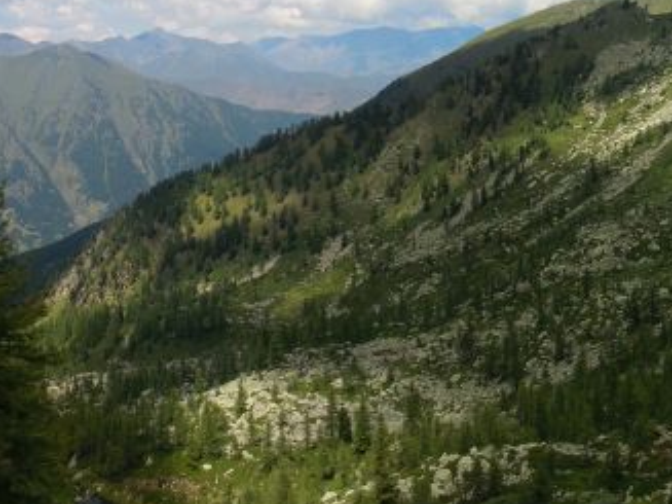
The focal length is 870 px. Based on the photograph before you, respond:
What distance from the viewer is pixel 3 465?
28.4m

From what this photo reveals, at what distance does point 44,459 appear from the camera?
30.7 metres

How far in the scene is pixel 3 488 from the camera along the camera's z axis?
95.3 feet

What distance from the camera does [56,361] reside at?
117 ft

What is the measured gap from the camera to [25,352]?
104 ft

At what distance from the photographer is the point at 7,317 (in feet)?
99.5

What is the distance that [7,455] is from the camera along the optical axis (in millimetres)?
30234

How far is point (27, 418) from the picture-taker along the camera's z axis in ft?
99.9
